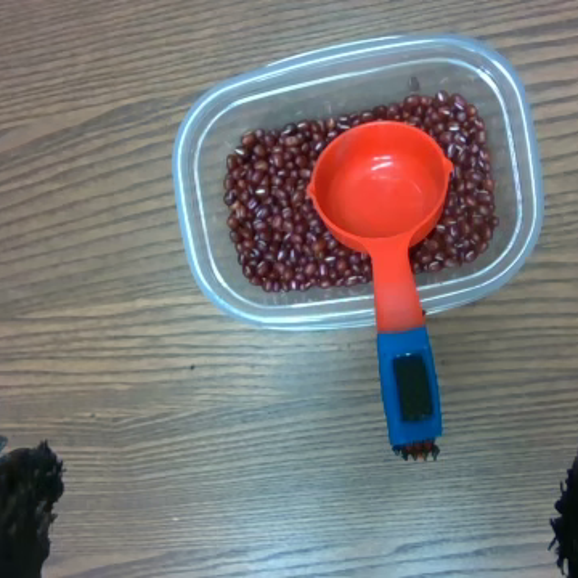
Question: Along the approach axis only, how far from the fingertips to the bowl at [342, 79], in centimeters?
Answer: 17.9

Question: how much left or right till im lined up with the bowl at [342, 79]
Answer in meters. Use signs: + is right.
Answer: 0.011

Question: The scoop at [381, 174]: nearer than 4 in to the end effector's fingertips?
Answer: no

